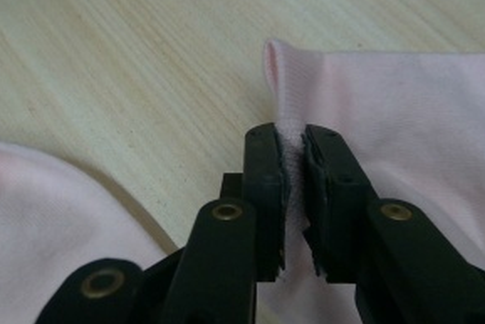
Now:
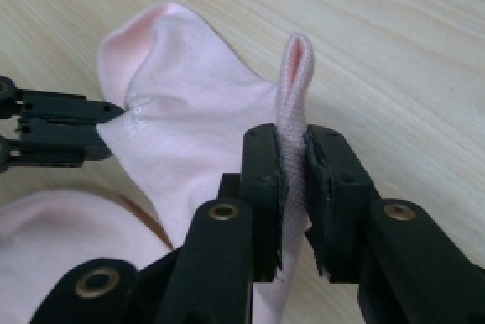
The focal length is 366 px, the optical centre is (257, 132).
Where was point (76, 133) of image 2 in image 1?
moved
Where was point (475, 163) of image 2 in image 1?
out of view
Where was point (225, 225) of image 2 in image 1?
on the gripper
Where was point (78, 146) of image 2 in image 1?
moved
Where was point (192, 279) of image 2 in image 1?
on the gripper
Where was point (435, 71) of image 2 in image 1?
out of view
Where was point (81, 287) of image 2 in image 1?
on the gripper
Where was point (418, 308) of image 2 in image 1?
on the gripper
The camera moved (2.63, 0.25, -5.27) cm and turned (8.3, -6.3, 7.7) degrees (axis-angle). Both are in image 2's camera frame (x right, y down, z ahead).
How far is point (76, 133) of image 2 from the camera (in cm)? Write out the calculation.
Same point in image 1: it moved, so can't triangulate
Depth: about 13.8 cm
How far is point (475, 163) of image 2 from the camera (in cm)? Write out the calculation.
Same point in image 1: out of view, so can't triangulate
Depth: about 14.8 cm
